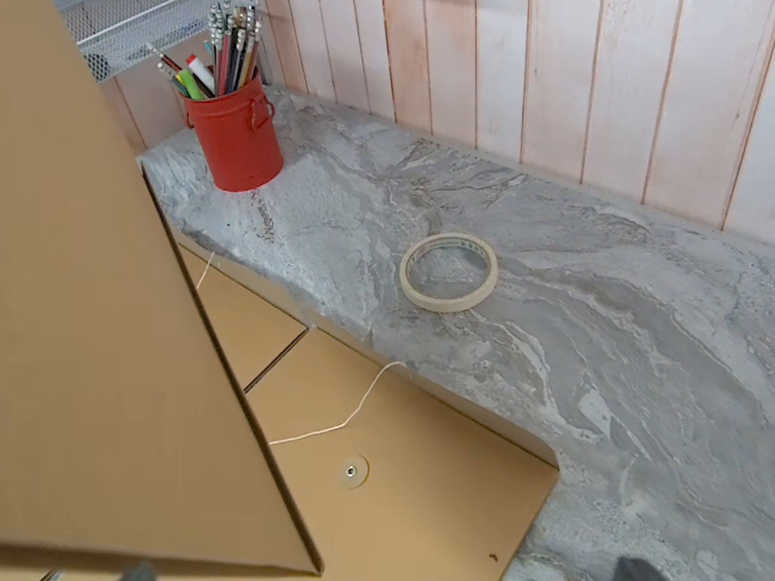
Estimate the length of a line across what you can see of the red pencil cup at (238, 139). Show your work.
True size: about 10.8 cm
Edges: (223, 95), (255, 187)
Apparent size = sqrt((255 - 223)^2 + (187 - 95)^2) = 97 px
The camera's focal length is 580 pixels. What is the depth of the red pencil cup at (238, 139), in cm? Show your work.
Depth = focal length * true size / apparent size = 580 * 10.8 / 97 = 64.6 cm
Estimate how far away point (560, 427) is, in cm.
41.7
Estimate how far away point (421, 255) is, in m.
0.57
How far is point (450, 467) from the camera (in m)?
0.40
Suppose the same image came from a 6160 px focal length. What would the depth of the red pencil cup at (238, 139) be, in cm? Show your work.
Depth = focal length * true size / apparent size = 6160 * 10.8 / 97 = 685.9 cm
